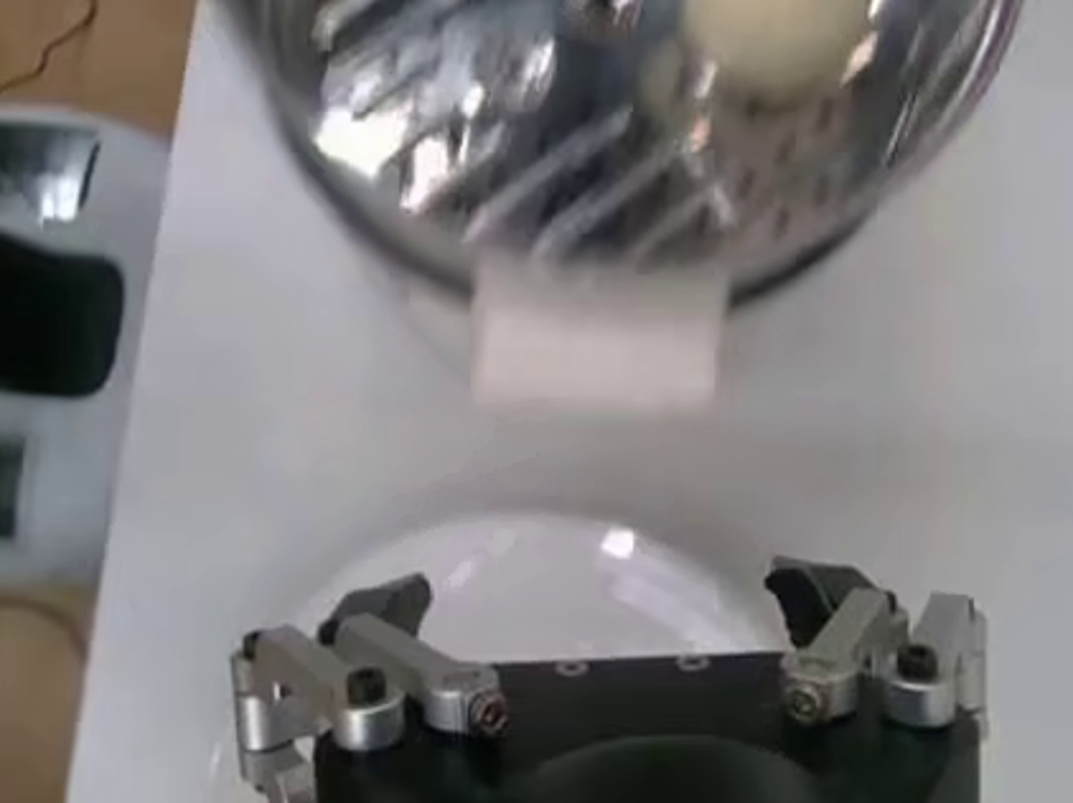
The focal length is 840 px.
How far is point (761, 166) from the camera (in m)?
0.35
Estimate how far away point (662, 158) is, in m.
0.35
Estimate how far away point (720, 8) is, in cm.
32.5
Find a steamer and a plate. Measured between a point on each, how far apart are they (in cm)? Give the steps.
Steamer: at (603, 85), depth: about 35.3 cm
Plate: at (553, 575), depth: about 44.9 cm
Gap in the image plane: about 22.9 cm
Depth gap = 44.9 - 35.3 = 9.6 cm
Distance = sqrt(gap in the image plane^2 + depth gap^2) = sqrt(22.9^2 + 9.6^2) = 24.8 cm
